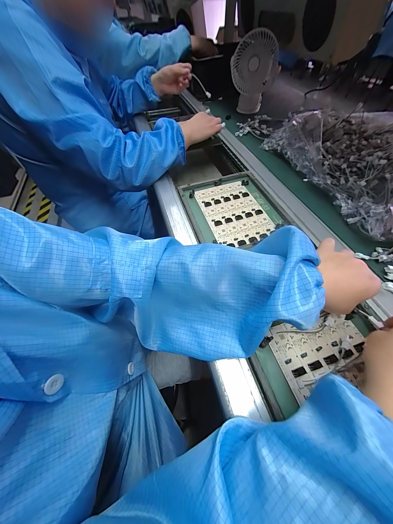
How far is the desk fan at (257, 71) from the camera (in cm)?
64.6
